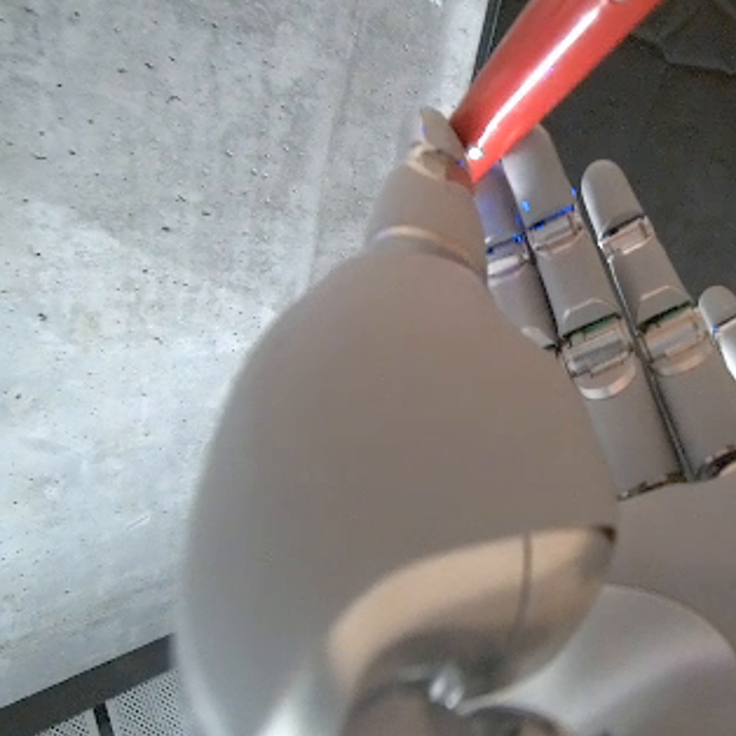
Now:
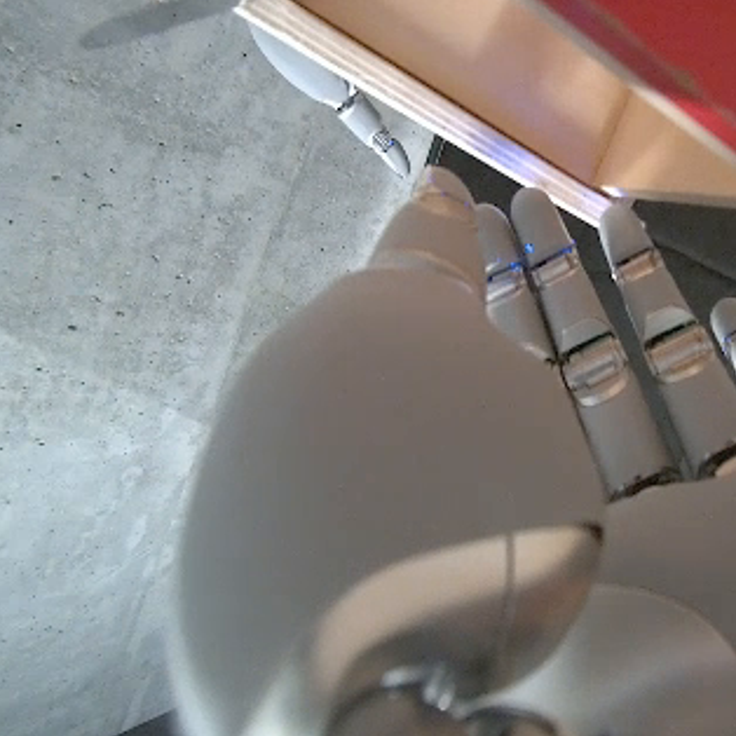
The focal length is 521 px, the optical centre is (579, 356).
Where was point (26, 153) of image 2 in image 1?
[90, 45]
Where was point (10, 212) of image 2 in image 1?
[88, 111]
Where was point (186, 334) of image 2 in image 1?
[269, 232]
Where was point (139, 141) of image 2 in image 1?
[192, 24]
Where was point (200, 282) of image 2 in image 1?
[274, 177]
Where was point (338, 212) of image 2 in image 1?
[398, 92]
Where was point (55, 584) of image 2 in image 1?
[195, 466]
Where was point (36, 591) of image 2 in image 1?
[181, 472]
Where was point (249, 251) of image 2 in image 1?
[315, 142]
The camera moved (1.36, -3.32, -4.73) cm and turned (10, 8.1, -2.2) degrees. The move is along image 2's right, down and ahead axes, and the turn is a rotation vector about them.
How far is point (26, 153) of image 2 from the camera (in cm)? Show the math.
Match in image 1: (90, 45)
Lens distortion: small, but non-square pixels can throw off triangulation
Estimated depth ≈ 65.7 cm
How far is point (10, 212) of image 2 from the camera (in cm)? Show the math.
Match in image 1: (88, 111)
Lens distortion: small, but non-square pixels can throw off triangulation
Estimated depth ≈ 67.1 cm
